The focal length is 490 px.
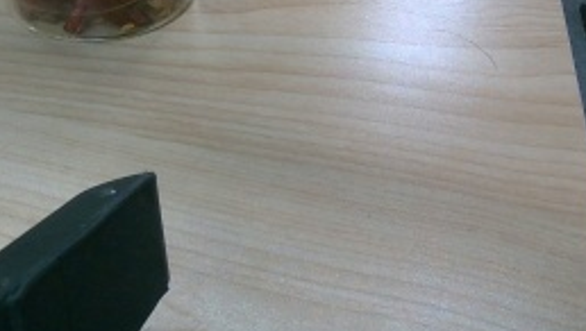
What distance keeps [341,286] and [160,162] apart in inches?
2.40

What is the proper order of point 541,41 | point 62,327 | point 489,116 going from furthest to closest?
point 541,41 > point 489,116 > point 62,327

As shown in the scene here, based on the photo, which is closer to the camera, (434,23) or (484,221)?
(484,221)

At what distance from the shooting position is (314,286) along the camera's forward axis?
0.392ft

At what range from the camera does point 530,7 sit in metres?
0.195

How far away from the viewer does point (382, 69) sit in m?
0.168

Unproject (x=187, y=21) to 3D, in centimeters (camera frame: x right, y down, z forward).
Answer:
(-3.7, -5.1, 18.0)

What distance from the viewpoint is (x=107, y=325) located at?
0.073 m

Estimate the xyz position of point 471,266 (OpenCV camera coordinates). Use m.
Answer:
(0.046, 0.026, 0.123)

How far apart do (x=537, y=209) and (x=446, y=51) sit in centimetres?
7.1

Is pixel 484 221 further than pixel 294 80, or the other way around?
pixel 294 80

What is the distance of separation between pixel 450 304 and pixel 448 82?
0.081 metres

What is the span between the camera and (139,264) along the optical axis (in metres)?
0.081

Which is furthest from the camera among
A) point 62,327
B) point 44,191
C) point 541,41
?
point 541,41

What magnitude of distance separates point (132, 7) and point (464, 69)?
0.114m

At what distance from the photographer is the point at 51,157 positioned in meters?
0.142

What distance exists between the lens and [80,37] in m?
0.171

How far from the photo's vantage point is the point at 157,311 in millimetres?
115

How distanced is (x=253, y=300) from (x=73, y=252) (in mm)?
58

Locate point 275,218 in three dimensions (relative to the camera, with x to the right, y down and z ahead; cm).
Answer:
(-0.4, 1.4, 13.1)

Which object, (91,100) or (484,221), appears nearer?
(484,221)

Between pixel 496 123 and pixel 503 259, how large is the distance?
5.0cm

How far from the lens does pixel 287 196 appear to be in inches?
5.32
